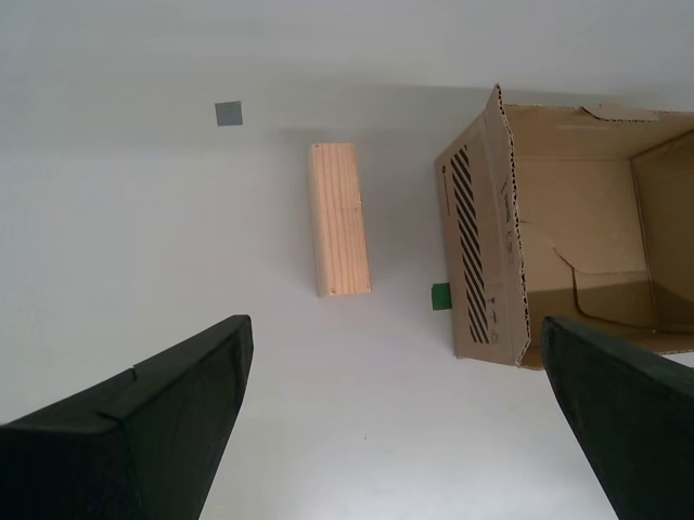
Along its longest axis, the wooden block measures 12 cm.
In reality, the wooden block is 4 cm wide.
